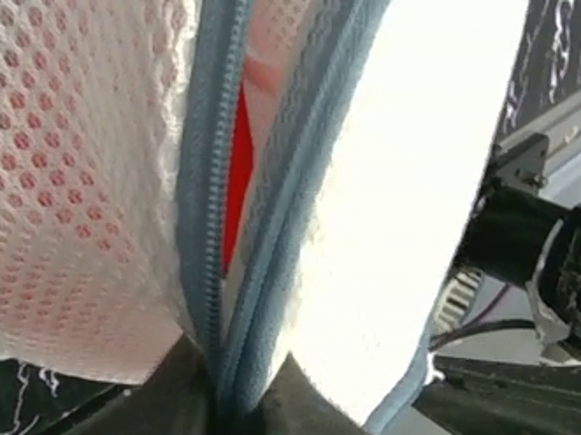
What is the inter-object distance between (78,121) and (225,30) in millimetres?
33

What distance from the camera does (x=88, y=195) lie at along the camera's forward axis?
12.7 centimetres

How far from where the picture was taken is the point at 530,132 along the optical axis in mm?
578

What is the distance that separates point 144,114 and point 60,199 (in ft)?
0.10

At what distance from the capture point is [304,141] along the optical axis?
104mm

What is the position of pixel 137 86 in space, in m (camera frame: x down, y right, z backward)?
(-0.019, -0.023, -0.112)

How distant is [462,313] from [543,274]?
96 mm

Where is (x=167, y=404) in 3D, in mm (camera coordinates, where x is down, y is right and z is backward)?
(25, -16, -98)

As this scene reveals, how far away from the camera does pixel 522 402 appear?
0.23m

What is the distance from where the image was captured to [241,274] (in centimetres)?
10.7

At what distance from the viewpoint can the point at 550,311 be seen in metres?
0.48

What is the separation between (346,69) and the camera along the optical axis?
103mm

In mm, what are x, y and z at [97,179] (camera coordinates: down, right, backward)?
(-6, -32, -125)

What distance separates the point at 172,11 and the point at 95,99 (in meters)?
0.02

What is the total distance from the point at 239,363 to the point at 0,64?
0.06 m

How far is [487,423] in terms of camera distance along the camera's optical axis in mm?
231

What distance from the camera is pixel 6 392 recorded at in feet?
0.89
